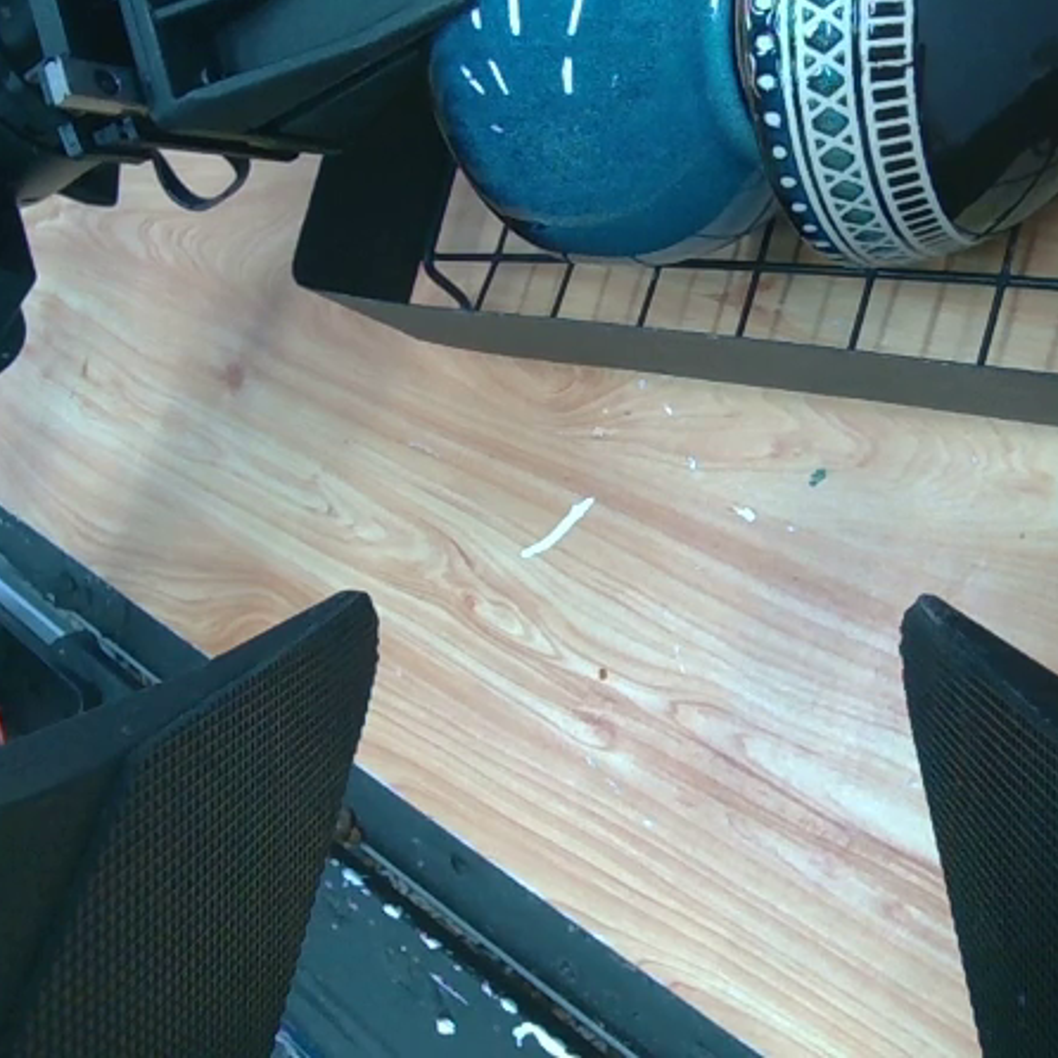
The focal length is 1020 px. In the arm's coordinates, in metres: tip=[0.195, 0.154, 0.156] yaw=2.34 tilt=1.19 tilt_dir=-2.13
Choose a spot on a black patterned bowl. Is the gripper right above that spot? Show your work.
Black patterned bowl: pixel (947, 36)
Where the gripper would land: (942, 676)
Gap right in the picture ≈ 0.040 m
Gap up in the picture ≈ 0.113 m
Picture right, in the arm's axes = (cos(yaw), sin(yaw)) = (cos(2.34), sin(2.34)) = (-0.696, 0.718)
Picture up, in the arm's axes = (-sin(yaw), cos(yaw)) = (-0.718, -0.696)
Move = gap right · picture right + gap up · picture up = 0.040 · (-0.696, 0.718) + 0.113 · (-0.718, -0.696) = (-0.109, -0.050) m
New position = tip + move = (0.195, 0.154) + (-0.109, -0.050) = (0.086, 0.104) m
Length of the move = √((-0.109)² + (-0.050)²) = 0.120 m
Lined up (within 0.02 m)? 0.120 ≥ 0.02, so no
